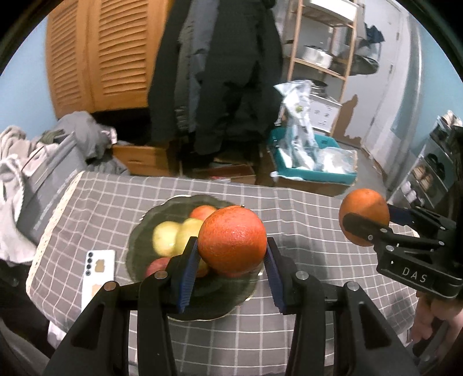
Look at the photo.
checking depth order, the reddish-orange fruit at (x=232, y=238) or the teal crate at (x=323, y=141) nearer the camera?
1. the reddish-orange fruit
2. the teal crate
1. the reddish-orange fruit
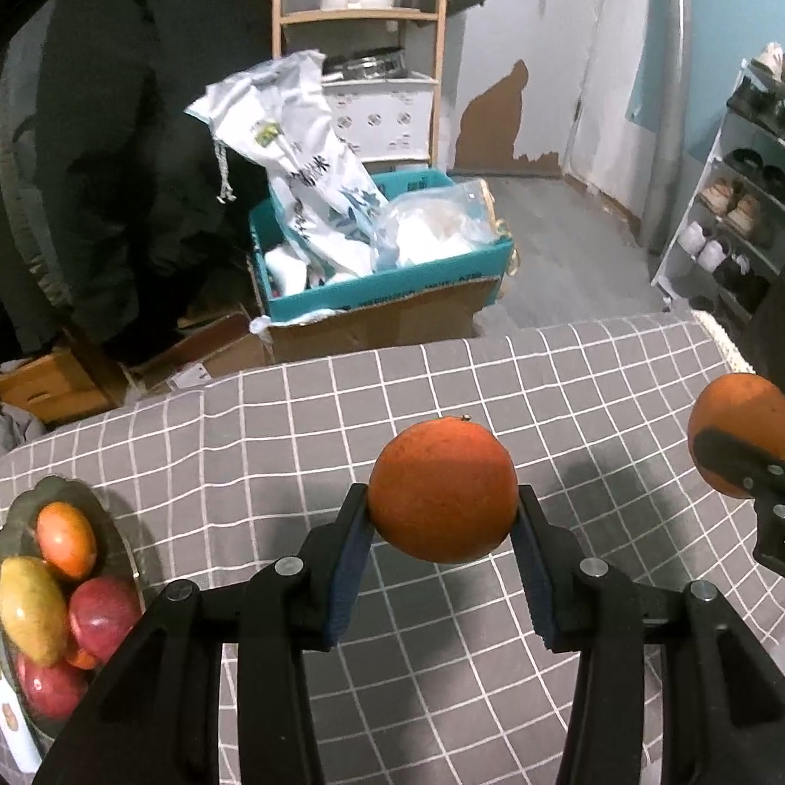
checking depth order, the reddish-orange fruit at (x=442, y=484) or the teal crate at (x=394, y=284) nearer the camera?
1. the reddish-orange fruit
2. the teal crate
1. the reddish-orange fruit
